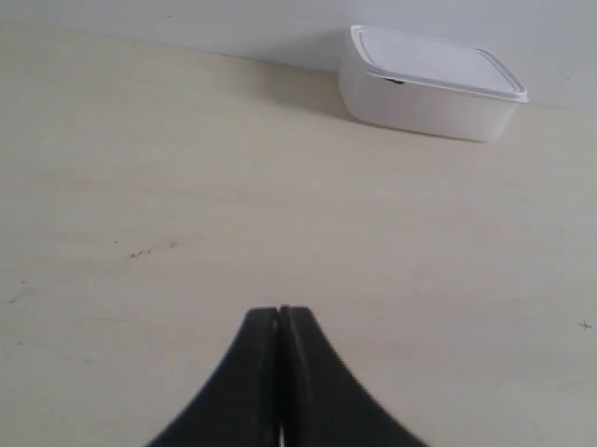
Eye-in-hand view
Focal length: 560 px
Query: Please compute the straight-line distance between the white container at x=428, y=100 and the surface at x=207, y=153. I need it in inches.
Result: 9.4 in
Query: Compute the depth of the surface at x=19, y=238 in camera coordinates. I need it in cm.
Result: 35.5 cm
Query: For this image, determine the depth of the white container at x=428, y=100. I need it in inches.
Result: 22.4 in
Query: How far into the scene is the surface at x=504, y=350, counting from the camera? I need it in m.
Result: 0.377 m
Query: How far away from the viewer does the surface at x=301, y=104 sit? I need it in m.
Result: 0.595 m
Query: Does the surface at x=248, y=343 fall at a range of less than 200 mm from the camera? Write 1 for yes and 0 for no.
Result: 1
